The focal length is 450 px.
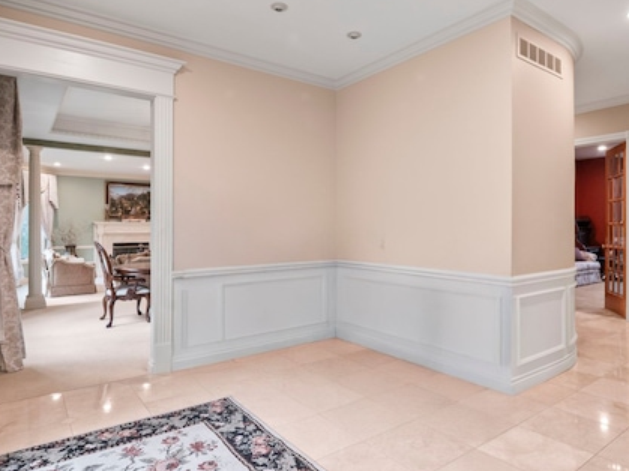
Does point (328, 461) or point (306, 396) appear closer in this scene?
point (328, 461)

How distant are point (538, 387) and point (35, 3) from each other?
4576 mm

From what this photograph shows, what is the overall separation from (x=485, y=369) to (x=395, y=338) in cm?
95

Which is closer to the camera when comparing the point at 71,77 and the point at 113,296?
the point at 71,77

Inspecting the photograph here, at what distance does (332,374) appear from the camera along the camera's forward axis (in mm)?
3730

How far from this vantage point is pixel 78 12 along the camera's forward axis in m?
3.34

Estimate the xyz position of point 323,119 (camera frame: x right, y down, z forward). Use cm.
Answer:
(11, -126, 481)

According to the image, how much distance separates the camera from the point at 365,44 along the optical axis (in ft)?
12.7

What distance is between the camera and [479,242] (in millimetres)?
3427

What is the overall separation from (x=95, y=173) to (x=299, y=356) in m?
8.86

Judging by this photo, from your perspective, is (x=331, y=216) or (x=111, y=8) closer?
(x=111, y=8)

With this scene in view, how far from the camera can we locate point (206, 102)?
400 centimetres

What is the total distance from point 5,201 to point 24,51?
1297 millimetres

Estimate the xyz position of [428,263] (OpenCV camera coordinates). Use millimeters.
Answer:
(993, 235, 3854)

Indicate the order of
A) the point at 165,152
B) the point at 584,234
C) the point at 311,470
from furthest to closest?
the point at 584,234 > the point at 165,152 > the point at 311,470

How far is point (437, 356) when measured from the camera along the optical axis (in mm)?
3779

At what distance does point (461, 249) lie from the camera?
11.7ft

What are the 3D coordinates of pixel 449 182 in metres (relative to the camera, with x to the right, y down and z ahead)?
(1.12, -0.44, 3.64)

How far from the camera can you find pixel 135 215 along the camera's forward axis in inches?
457

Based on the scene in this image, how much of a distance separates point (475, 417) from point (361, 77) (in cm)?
327

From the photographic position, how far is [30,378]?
150 inches

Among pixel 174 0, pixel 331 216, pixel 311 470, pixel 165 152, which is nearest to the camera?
pixel 311 470

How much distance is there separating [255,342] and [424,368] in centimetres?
156
